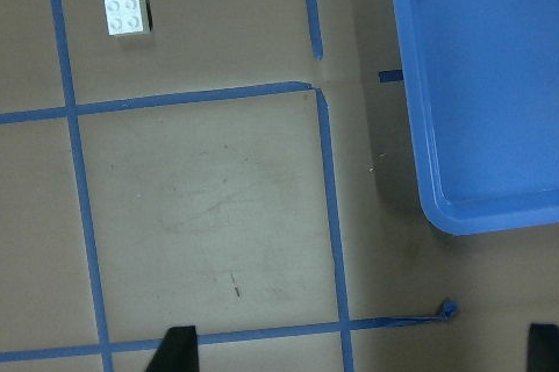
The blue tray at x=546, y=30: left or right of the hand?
My answer: right.
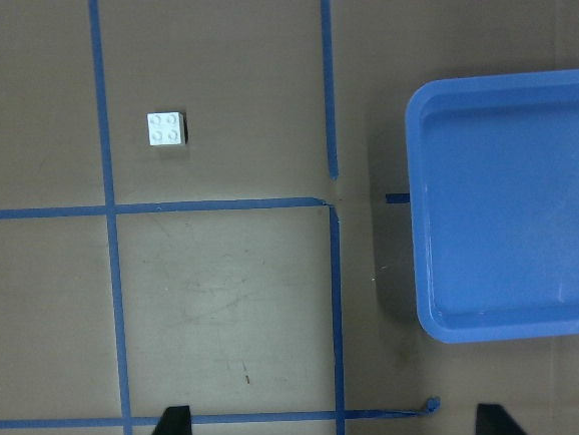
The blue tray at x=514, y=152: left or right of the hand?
My answer: right.
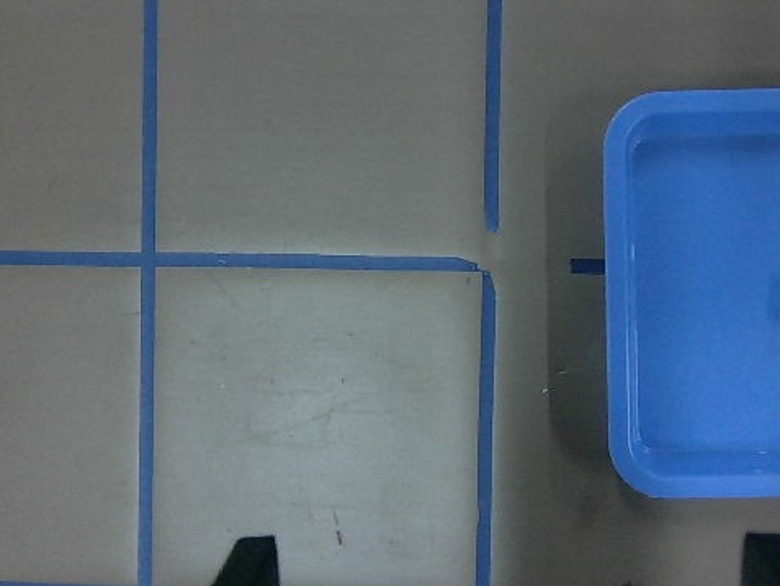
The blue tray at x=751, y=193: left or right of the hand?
My answer: right.
